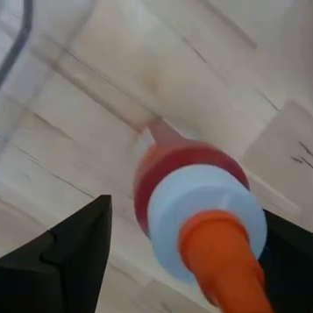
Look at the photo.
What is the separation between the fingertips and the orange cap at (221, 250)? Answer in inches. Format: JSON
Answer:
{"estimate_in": 2.1}
